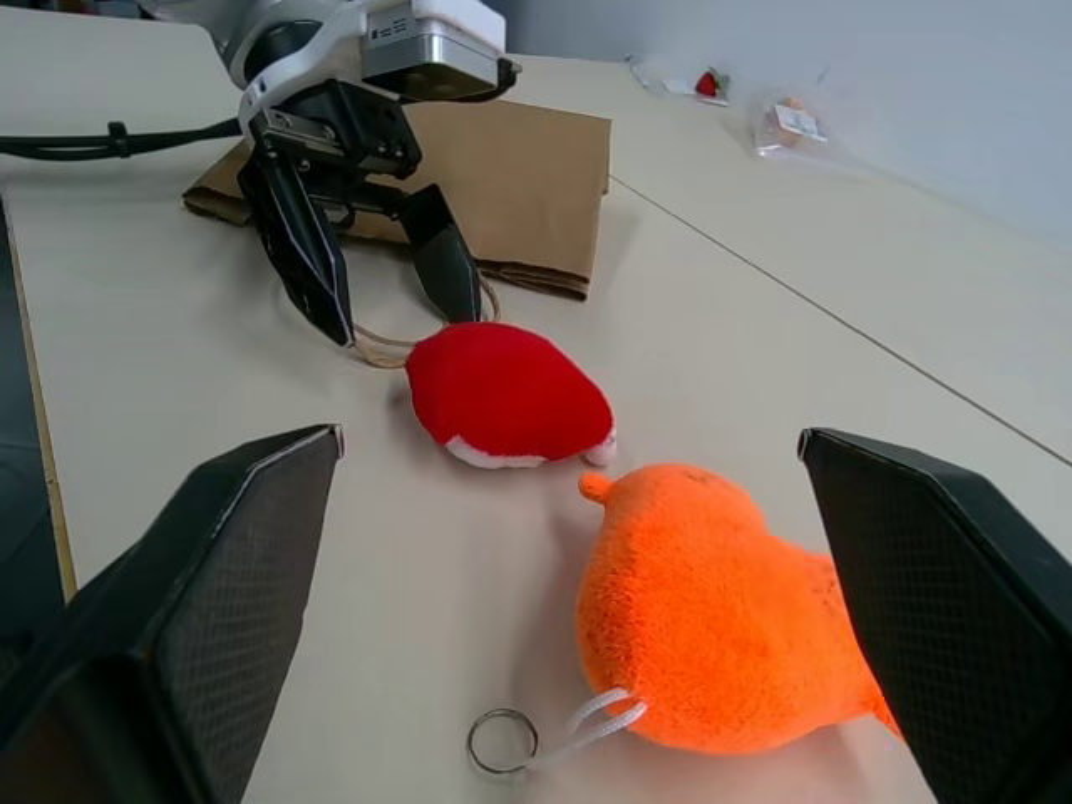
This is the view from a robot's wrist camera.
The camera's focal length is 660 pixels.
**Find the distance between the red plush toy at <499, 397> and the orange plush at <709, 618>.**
roughly 9.5cm

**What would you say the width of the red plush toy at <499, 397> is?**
roughly 6.3cm

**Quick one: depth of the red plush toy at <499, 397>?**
roughly 21.2cm

